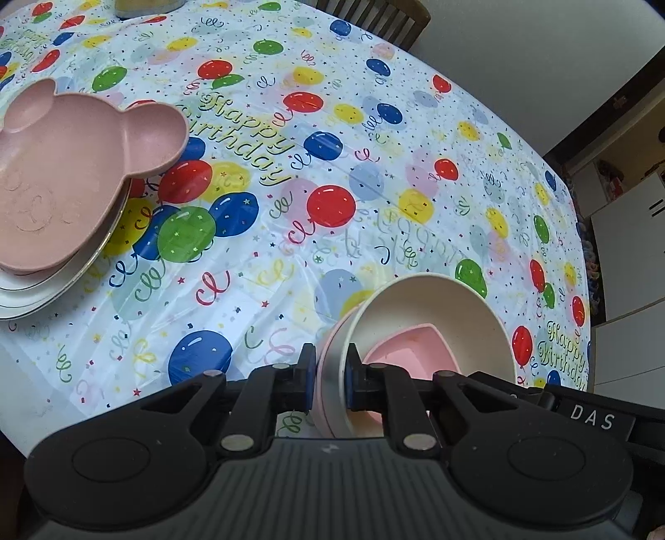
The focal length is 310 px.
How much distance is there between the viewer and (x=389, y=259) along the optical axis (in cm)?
28.3

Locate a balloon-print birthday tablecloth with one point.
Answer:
[332,200]

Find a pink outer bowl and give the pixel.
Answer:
(319, 403)

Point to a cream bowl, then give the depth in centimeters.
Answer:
(427, 307), 18.5 centimeters

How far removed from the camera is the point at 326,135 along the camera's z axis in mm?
316

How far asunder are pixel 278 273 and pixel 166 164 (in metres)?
0.12

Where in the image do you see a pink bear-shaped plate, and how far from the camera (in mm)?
(71, 166), 186 mm

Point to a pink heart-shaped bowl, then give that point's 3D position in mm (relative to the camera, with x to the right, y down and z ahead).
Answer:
(411, 353), at (52, 48, 186)

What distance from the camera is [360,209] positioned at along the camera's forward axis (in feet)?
0.97

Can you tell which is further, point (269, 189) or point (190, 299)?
point (269, 189)

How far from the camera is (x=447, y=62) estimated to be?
3.098ft

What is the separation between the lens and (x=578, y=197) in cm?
209.9

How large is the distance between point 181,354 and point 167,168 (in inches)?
5.19

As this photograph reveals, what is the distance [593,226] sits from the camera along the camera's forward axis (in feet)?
6.00

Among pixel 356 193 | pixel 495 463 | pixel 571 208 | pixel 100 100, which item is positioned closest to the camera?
pixel 495 463

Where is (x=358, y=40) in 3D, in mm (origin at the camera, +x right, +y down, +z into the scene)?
(54, -427, 441)

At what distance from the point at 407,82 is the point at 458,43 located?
791mm

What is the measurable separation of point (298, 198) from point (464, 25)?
112.7 cm

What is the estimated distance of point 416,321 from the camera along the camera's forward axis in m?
0.19

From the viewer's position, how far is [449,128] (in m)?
0.41

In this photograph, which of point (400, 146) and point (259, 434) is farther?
point (400, 146)

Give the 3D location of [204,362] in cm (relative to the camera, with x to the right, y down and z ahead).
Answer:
(-8.7, 6.0, 20.1)
